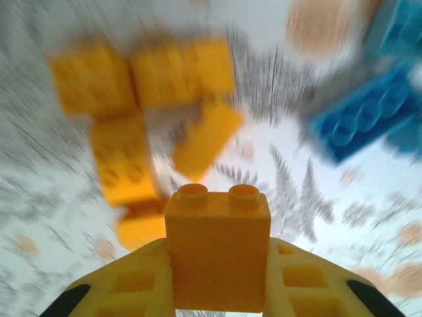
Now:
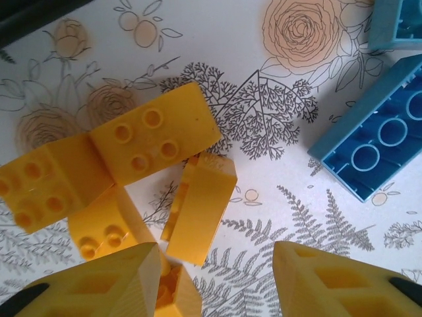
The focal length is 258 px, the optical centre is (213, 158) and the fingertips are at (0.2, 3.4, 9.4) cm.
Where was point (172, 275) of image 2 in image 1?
[161, 203]
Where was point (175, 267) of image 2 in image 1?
[166, 198]
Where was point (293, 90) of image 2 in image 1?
[299, 76]
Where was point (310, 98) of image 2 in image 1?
[310, 86]
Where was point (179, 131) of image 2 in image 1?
[205, 76]
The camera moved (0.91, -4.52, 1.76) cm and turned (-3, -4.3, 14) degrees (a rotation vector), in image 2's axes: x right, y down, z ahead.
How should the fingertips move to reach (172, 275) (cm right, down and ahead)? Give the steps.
Same point in image 1: (161, 203)
Lens distortion: small
With the camera's turn undone = (161, 203) rotated by (3, 4.3, -14) degrees = (192, 198)
Disparity in y = 198 − 275 = -77 px
Pixels from centre = 198 − 158 = 40 px
Depth = (focal length × move down − pixels from centre × move ahead) / disparity = (258 × (-4.52) − 40 × 1.76) / (-77) = (-1166.16 − 70.4) / (-77) = -1236.56 / (-77) = 16.1 cm
Right of the camera = (x − centre x) × depth / focal length = (172 − 213) × 16.1 / 258 = -2.6 cm
Down from the camera = (y − centre y) × depth / focal length = (275 − 158) × 16.1 / 258 = 7.3 cm
From the fingertips = (right, down, depth) − fingertips = (-2.6, 7.3, 16.1) − (0.2, 3.4, 9.4) = (-2.8, 3.9, 6.7) cm
Is that point where the fingertips would close? no
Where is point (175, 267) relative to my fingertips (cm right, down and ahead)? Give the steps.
Same point in image 1: (166, 198)
Lens distortion: small
With the camera's turn undone = (166, 198) rotated by (3, 4.3, -14) degrees = (195, 192)
Disparity in y = 192 − 267 = -75 px
Pixels from centre = 192 − 158 = 34 px
Depth = (focal length × move down − pixels from centre × move ahead) / disparity = (258 × (-4.52) − 34 × 1.76) / (-75) = (-1166.16 − 59.84) / (-75) = -1226 / (-75) = 16.3 cm
Right of the camera = (x − centre x) × depth / focal length = (175 − 213) × 16.3 / 258 = -2.4 cm
Down from the camera = (y − centre y) × depth / focal length = (267 − 158) × 16.3 / 258 = 6.9 cm
From the fingertips = (right, down, depth) − fingertips = (-2.4, 6.9, 16.3) − (0.2, 3.4, 9.4) = (-2.6, 3.5, 6.9) cm
Is that point where the fingertips would close? no
